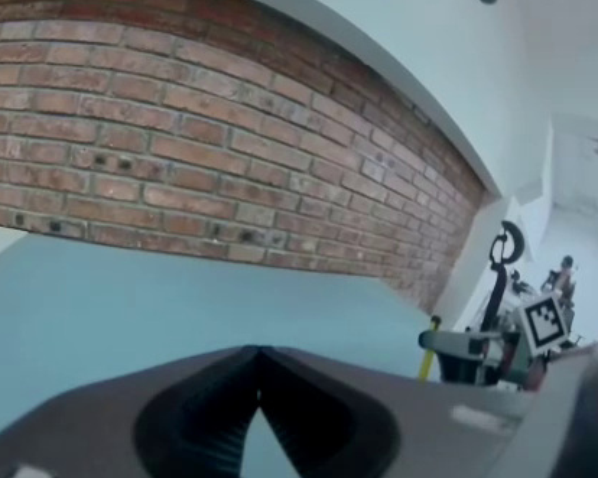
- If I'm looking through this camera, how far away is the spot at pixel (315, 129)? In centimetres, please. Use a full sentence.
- The camera sees the spot at pixel (315, 129) at a depth of 57.5 cm.
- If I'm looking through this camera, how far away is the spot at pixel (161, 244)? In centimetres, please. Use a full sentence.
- The camera sees the spot at pixel (161, 244) at a depth of 47.4 cm.
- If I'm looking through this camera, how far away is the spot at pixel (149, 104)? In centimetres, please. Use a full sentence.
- The camera sees the spot at pixel (149, 104) at a depth of 35.9 cm.
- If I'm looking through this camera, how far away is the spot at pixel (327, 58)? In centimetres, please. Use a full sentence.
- The camera sees the spot at pixel (327, 58) at a depth of 51.5 cm.
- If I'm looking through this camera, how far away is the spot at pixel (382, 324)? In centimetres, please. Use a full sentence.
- The camera sees the spot at pixel (382, 324) at a depth of 56.9 cm.
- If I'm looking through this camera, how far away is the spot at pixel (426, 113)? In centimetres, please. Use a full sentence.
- The camera sees the spot at pixel (426, 113) at a depth of 69.1 cm.
